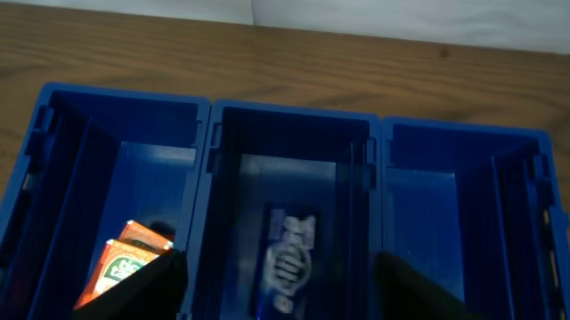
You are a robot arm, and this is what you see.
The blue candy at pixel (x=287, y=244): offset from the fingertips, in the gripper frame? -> 0.1 cm right, then 7.3 cm down, then 7.9 cm forward
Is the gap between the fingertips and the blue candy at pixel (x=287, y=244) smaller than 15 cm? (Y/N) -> Y
